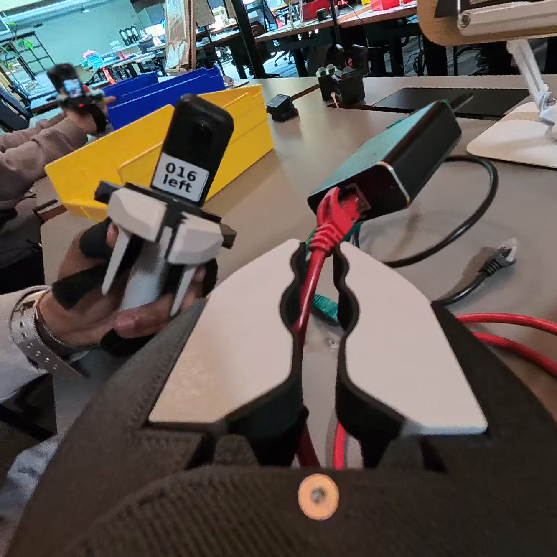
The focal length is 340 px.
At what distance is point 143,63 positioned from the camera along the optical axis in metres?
4.74

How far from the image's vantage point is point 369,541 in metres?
0.05

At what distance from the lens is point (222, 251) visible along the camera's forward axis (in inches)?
15.60

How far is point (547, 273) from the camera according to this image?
0.22 meters

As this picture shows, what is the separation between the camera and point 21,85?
5.00 m

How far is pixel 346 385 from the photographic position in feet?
0.24

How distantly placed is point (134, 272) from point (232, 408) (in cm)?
20.4

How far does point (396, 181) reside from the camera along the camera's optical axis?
123 mm

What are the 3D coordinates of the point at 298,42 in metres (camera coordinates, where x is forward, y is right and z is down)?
(2.542, 0.186, -1.854)

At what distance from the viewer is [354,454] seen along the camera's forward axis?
0.19 metres

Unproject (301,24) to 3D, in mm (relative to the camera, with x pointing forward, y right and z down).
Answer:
(2378, 195, -1872)

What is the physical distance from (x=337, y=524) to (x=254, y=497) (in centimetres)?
1.3

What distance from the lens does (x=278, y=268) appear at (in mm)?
110

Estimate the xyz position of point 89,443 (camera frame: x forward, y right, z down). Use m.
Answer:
(0.067, -0.033, 0.029)
